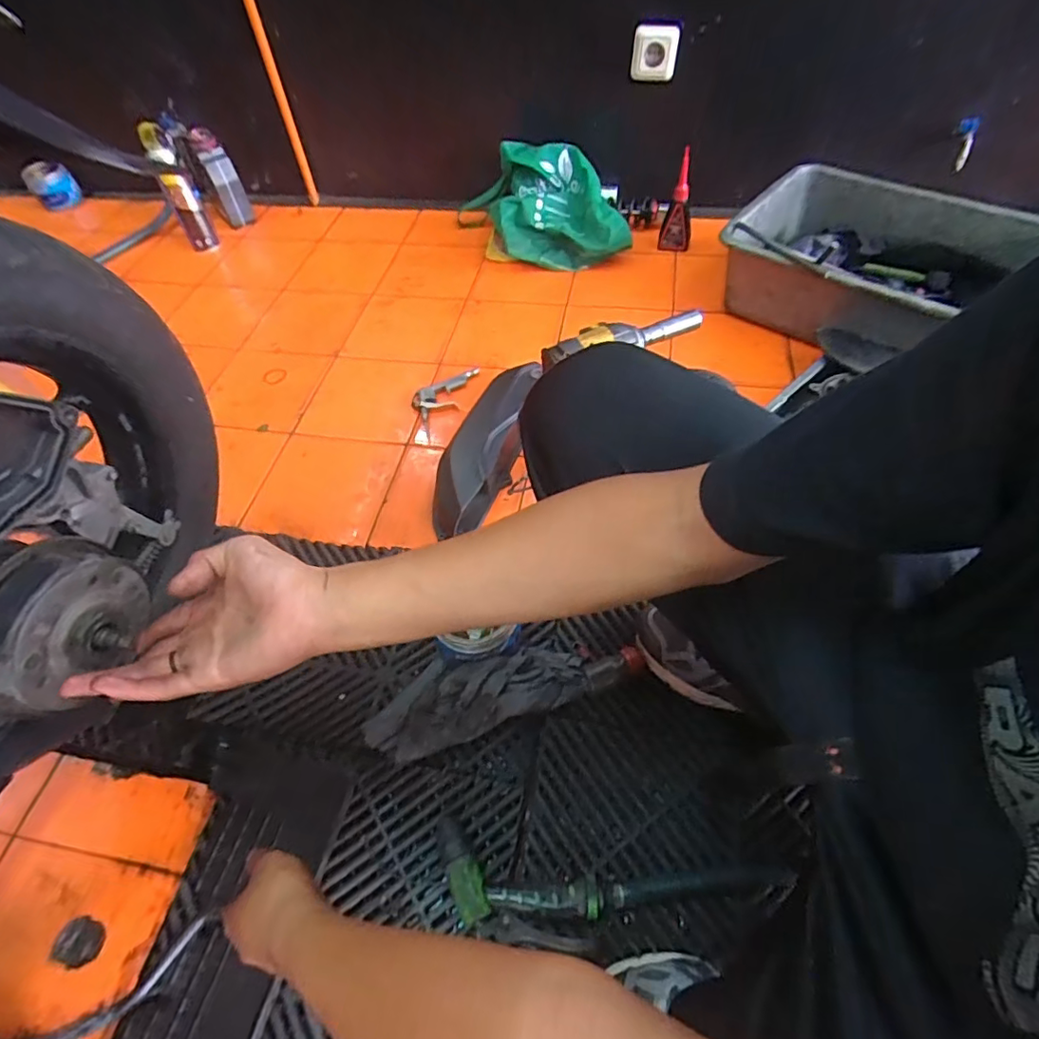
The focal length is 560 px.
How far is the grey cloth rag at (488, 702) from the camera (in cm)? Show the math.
Endpoints: (363, 741), (585, 659)
Physical span ≈ 26.7 cm
Span in pixels = √((585 - 363)² + (741 - 659)²) = 237 px
Depth = focal length · physical span / span in pixels = 560 · 26.7 / 237 = 63.1 cm
